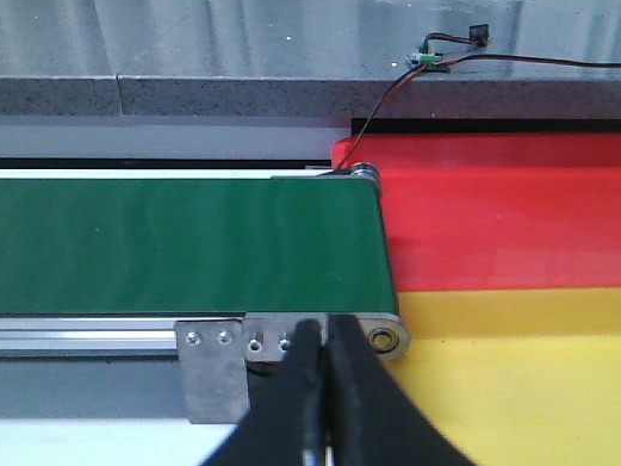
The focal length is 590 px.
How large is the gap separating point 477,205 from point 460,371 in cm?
20.8

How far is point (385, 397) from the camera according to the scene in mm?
84

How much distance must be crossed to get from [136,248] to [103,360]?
73 mm

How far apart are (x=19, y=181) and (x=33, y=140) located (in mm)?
197

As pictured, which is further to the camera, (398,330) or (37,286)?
(37,286)

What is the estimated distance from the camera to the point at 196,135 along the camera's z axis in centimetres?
58.4

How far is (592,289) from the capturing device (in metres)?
0.36

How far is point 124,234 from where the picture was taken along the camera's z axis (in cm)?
35.6

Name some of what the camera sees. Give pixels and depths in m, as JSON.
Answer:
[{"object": "yellow tray", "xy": [540, 397], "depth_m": 0.330}, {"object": "red tray", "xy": [516, 211], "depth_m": 0.506}, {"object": "small wired circuit board", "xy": [439, 56], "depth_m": 0.545}]

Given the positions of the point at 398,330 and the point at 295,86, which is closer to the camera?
the point at 398,330

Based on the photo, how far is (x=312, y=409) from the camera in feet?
0.27

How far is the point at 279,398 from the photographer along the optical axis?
8.4 centimetres

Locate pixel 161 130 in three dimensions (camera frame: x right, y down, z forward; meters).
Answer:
(-0.147, -0.102, 0.581)

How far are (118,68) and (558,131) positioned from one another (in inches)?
16.99

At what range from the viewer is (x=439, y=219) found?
0.49 metres

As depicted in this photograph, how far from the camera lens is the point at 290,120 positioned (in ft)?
1.87

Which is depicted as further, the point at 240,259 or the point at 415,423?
the point at 240,259

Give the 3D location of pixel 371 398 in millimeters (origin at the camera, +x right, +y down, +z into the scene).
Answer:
(8, 23, 83)
